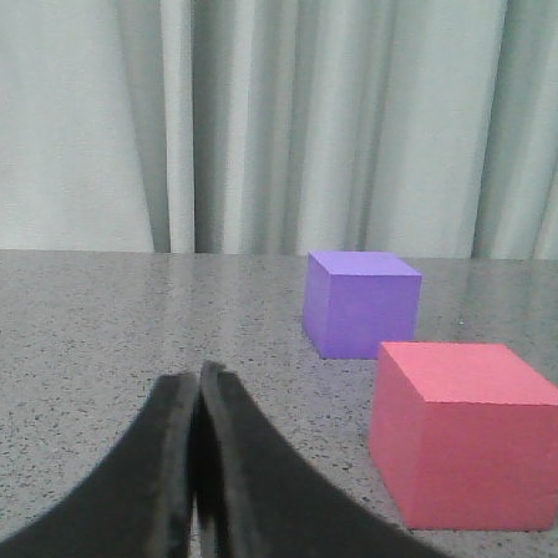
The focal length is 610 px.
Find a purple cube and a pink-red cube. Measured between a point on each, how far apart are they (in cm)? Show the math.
Purple cube: pixel (361, 302), depth ≈ 40.1 cm
Pink-red cube: pixel (470, 435), depth ≈ 24.1 cm
Gap across the image ≈ 4.4 cm
Depth gap = 40.1 - 24.1 = 16.0 cm
Distance = √(gap across the image² + depth gap²) = √(4.4² + 16.0²) = 16.6 cm
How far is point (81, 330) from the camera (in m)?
0.447
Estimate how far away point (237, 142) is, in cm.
63.7
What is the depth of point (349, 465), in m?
0.295
